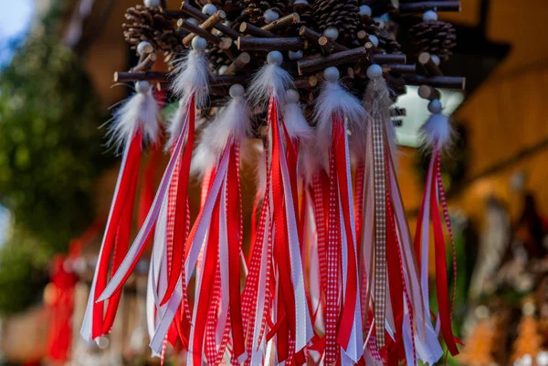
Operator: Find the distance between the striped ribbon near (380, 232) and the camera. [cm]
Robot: About 89.9 centimetres.
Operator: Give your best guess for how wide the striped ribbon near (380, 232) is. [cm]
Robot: About 1.1 centimetres.
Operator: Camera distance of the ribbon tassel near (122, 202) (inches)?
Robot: About 38.1 inches.
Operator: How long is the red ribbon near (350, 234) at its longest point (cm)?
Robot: About 21.9 centimetres.
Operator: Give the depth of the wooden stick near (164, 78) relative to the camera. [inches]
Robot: About 37.6 inches.
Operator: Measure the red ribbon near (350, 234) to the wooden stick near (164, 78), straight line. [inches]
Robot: About 10.3 inches.
